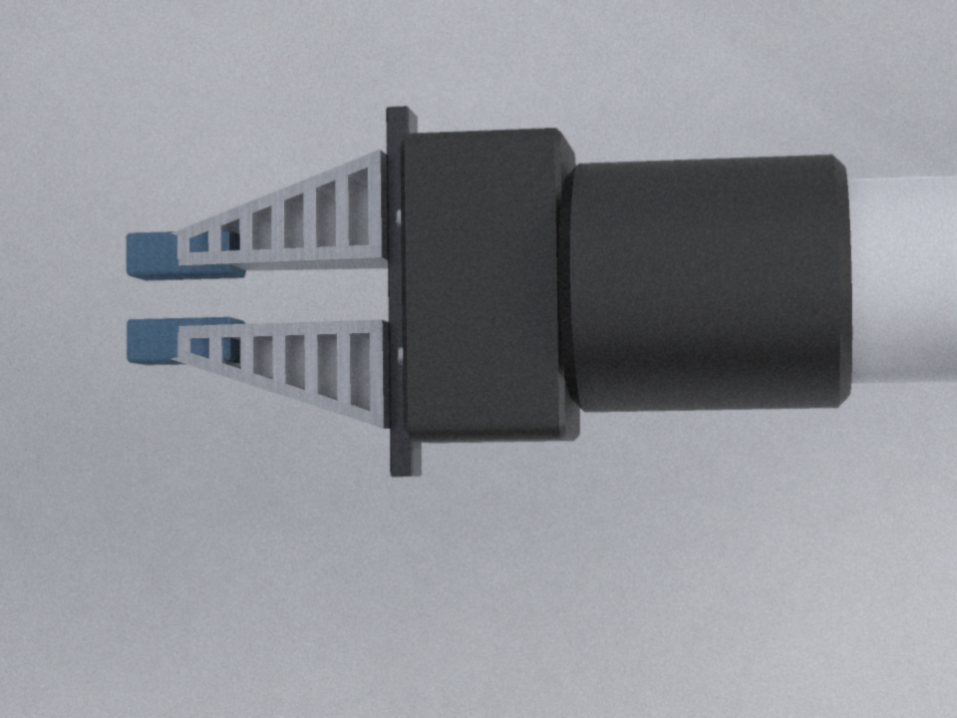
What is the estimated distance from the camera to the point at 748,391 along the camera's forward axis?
0.481 meters

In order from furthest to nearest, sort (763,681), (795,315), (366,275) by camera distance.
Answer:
(366,275) > (763,681) > (795,315)

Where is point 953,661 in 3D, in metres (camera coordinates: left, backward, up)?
(-0.155, -0.652, -0.099)

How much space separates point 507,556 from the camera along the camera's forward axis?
0.674 metres

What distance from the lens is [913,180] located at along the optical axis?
1.582 feet

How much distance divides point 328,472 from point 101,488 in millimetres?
78

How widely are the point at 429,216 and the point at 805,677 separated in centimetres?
24.3

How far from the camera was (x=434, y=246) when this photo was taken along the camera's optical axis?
1.602ft

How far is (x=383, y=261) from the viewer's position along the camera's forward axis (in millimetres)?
508

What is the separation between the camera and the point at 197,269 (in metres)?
0.509

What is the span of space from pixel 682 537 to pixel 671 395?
20.0cm

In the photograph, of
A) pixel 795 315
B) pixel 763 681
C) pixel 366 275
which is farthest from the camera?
pixel 366 275

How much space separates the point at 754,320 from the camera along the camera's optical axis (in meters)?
0.468

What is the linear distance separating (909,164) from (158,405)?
294mm

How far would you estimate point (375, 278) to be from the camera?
73.2 cm

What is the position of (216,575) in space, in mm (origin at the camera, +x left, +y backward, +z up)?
(88, -672, -73)

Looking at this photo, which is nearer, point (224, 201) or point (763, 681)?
point (763, 681)

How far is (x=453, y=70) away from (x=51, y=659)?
0.277m

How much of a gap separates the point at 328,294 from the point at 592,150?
0.384 feet

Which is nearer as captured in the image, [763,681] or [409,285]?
[409,285]

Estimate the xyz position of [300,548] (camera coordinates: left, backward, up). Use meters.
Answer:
(0.060, -0.677, -0.064)

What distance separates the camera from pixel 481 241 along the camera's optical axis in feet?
1.597

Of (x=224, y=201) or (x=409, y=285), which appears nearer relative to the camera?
(x=409, y=285)
